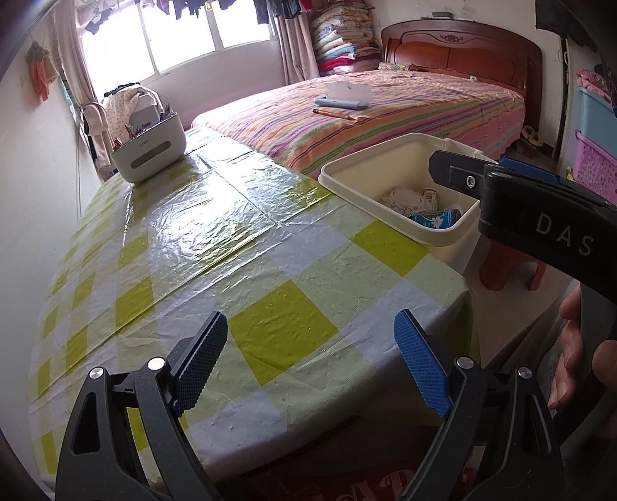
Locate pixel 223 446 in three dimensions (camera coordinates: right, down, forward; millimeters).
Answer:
(-48, 108, 93)

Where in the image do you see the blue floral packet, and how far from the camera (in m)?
(436, 220), 0.269 m

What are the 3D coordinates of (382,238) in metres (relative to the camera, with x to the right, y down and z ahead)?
(0.058, -0.011, 0.183)

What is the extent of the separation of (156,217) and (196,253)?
15.8cm

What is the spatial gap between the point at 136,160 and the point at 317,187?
0.477 m

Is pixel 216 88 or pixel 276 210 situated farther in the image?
pixel 216 88

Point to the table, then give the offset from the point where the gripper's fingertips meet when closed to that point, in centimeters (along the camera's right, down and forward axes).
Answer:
[270, 231], offset (-3.6, -5.4, 8.6)

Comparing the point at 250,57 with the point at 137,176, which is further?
the point at 250,57

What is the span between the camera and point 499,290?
56.3 centimetres

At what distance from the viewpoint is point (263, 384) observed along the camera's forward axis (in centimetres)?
12.0

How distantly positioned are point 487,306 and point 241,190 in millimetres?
706

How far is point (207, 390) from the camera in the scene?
120mm

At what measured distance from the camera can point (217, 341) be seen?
0.321 feet

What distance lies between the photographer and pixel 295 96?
770mm

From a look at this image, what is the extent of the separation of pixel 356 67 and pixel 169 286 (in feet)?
9.040

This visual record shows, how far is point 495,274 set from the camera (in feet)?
1.814

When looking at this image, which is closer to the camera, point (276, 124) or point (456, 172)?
point (456, 172)

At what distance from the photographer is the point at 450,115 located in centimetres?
55.0

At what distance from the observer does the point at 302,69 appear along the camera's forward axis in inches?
88.84
